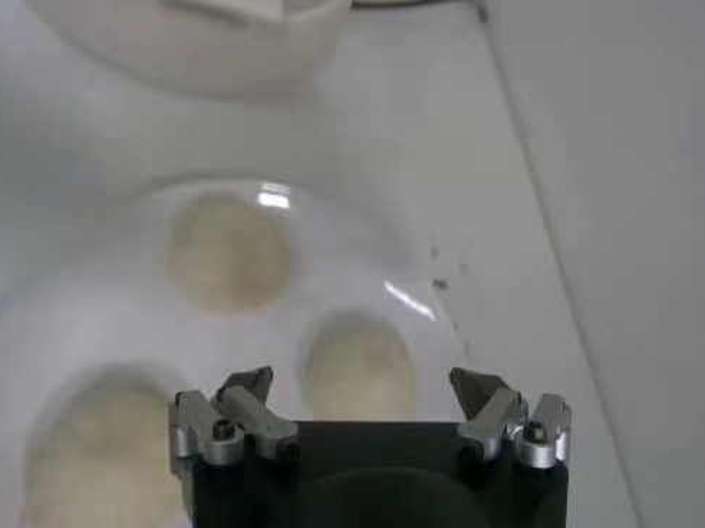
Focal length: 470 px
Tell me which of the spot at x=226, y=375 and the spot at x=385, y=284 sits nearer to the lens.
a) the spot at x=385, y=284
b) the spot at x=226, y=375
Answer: b)
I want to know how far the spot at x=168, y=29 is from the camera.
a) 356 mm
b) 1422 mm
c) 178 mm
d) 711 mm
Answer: a)
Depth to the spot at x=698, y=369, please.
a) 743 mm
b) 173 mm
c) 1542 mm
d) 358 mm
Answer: d)
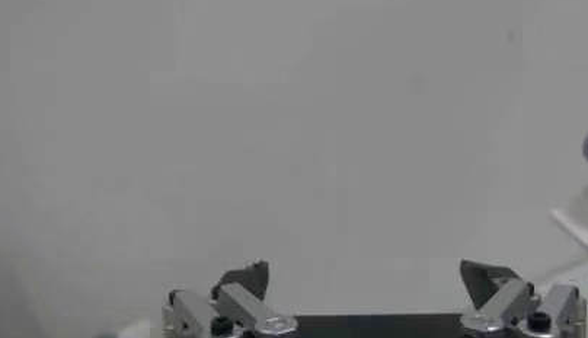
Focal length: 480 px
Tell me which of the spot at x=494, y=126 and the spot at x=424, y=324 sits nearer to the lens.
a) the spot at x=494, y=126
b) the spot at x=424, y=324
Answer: b)
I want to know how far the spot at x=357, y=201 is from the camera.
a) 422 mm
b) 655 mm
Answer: b)
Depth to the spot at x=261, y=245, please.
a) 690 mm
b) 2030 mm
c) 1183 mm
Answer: a)
